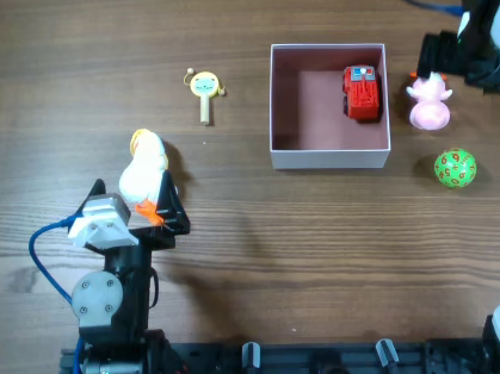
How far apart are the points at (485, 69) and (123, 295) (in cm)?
55.5
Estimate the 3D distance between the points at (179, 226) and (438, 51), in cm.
43.9
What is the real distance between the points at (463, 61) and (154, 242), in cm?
48.4
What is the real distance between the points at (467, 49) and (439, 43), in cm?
6.8
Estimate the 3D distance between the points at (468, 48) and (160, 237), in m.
0.471
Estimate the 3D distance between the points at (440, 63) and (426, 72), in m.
0.031
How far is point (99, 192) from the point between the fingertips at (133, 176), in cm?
5.2
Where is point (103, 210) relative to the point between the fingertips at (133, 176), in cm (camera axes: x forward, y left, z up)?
0.4, 4.3, -4.6
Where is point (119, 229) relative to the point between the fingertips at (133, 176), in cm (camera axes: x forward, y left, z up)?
-6.0, -0.2, -6.5
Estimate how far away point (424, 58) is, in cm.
80.5
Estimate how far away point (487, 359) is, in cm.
69.9
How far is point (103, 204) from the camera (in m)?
0.757
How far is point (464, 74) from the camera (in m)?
0.775
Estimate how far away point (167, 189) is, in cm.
71.6
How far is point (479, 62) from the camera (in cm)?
73.8
